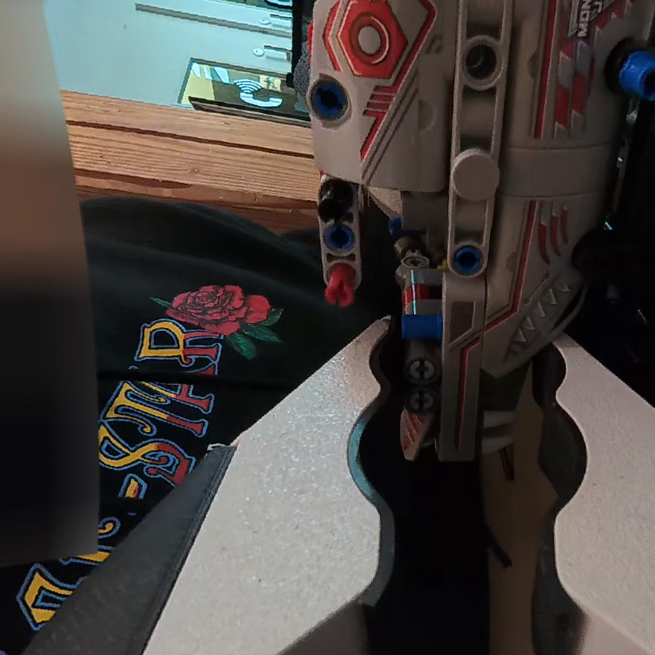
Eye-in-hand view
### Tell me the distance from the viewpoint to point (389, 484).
337 mm

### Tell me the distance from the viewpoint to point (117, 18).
4433 mm

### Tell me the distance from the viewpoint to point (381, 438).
104 mm

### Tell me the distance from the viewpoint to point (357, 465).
90 mm

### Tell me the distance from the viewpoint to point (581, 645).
62 mm

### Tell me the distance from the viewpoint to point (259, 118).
990 mm

